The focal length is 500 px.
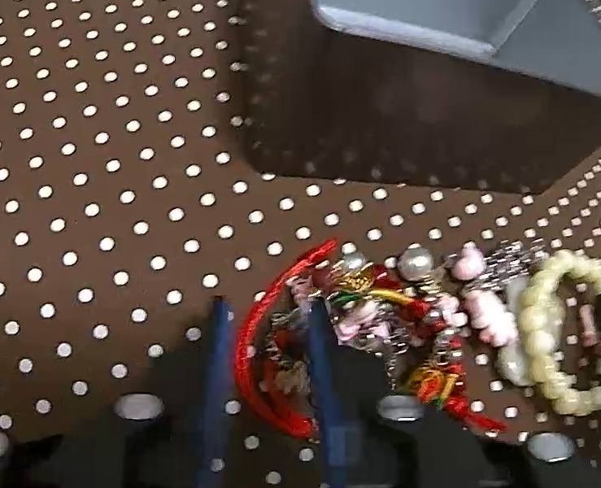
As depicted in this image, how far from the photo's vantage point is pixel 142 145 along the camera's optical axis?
160 millimetres

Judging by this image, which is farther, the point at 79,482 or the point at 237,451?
the point at 237,451

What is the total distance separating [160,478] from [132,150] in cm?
11.7

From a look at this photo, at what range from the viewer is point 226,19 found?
196 mm

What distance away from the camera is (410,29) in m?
0.23

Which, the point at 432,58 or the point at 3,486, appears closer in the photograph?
the point at 3,486

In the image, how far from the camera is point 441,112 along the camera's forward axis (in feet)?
0.48

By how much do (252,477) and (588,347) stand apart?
0.15 m

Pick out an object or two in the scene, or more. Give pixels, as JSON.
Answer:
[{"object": "red cord", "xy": [244, 350]}]

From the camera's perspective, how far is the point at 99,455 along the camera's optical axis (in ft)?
0.21

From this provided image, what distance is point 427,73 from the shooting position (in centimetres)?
12.9

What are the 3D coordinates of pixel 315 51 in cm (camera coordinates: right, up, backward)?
(0.4, 4.8, -11.9)

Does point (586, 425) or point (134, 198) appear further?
point (586, 425)

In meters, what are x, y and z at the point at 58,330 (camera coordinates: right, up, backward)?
(-0.067, -0.026, -0.128)

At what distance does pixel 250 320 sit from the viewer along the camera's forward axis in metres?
0.15

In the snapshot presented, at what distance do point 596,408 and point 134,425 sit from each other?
0.569 feet

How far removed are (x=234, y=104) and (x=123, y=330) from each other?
92 mm

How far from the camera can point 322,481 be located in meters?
0.14
